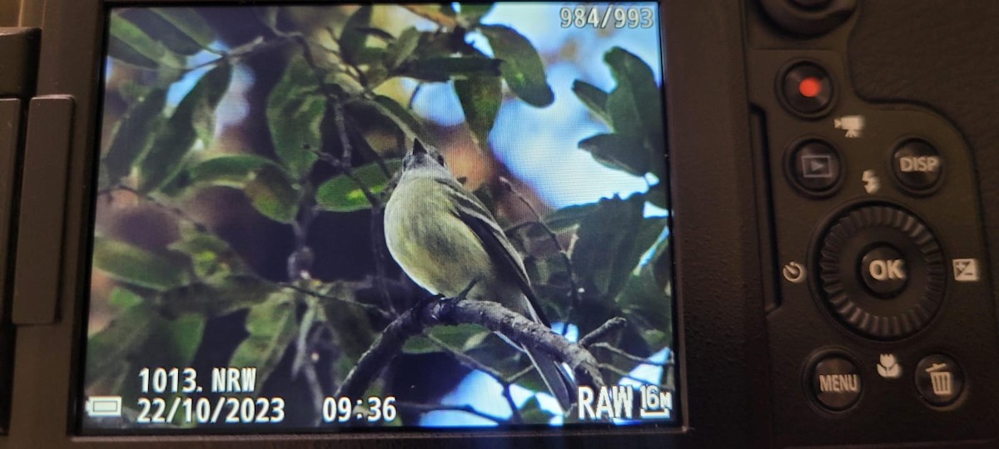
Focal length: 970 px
Do you know how wide the control dial at pixel x=881, y=271 is? Use a full sentence.
Answer: The control dial at pixel x=881, y=271 is approximately 0.022 meters in width.
How far is the control dial at pixel x=881, y=271 from where the picture was taken? Use a full sentence.
Answer: The distance between the lens and the control dial at pixel x=881, y=271 is 0.168 meters.
